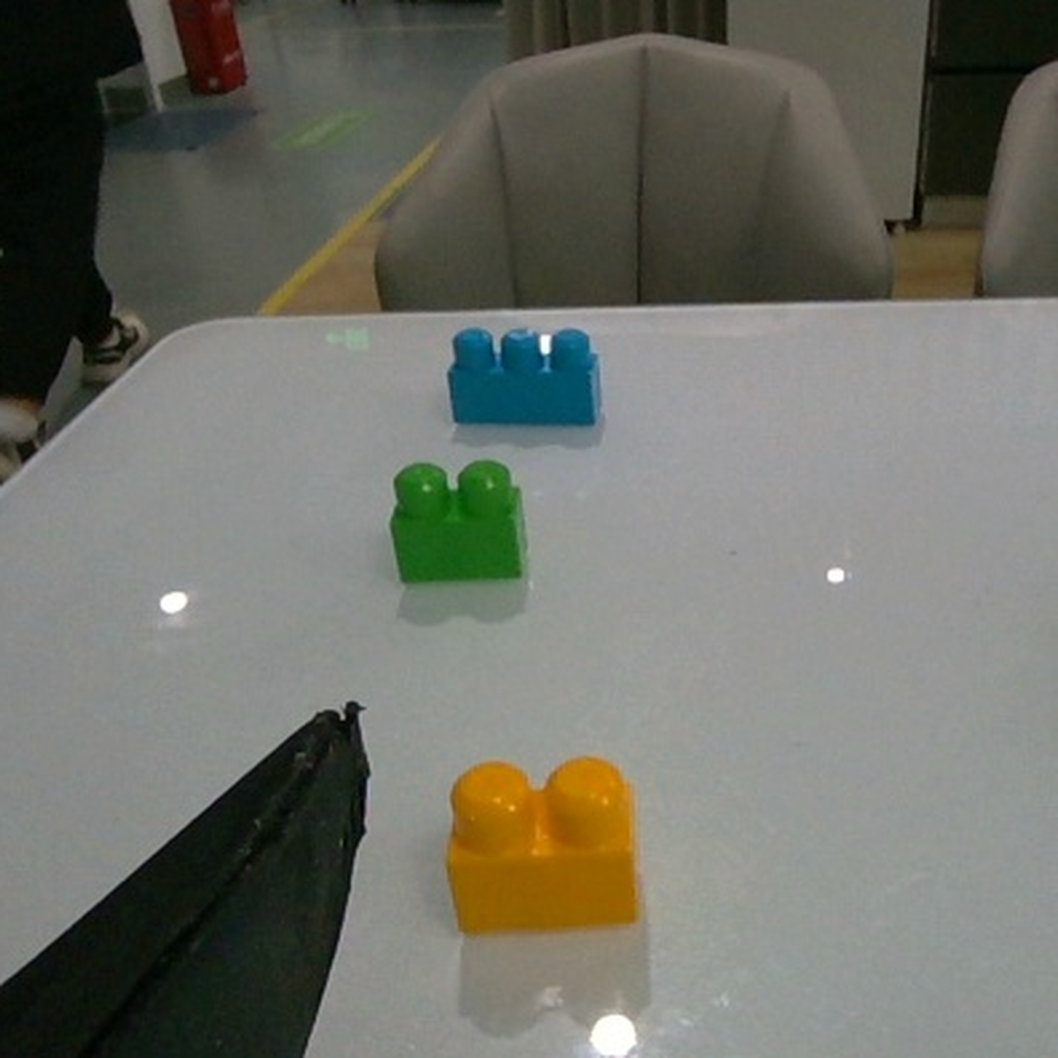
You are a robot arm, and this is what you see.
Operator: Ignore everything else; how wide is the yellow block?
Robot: About 0.063 m across.
